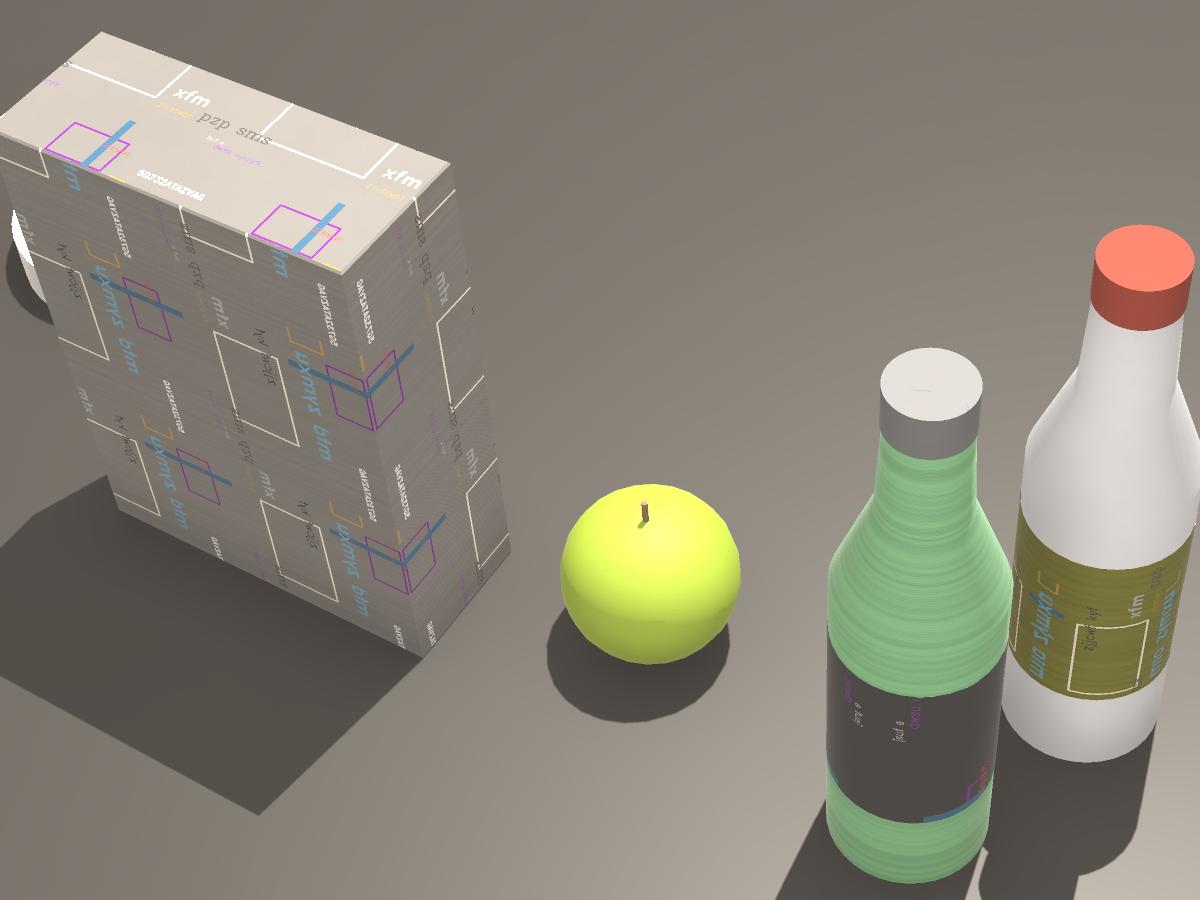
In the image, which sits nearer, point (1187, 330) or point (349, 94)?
point (1187, 330)

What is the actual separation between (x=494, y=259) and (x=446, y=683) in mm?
244

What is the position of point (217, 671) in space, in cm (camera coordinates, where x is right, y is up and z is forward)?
(-15.3, -8.9, 90.7)

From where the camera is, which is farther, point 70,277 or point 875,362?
point 875,362

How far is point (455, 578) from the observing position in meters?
0.902

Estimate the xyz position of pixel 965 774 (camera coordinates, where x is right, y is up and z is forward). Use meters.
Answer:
(0.125, -0.111, 0.776)

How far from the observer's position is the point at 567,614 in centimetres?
91.4

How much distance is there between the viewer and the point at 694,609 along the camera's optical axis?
85.4 cm

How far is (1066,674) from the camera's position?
32.01 inches

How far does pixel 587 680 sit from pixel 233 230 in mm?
239

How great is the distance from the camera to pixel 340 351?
780mm

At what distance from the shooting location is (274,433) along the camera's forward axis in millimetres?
846

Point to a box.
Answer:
[266,332]

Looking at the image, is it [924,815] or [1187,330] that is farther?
[1187,330]

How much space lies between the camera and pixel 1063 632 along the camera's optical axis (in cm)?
79.7

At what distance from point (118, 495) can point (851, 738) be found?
13.93 inches

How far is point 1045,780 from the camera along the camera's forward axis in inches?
33.29

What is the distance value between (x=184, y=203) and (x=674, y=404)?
28.2cm
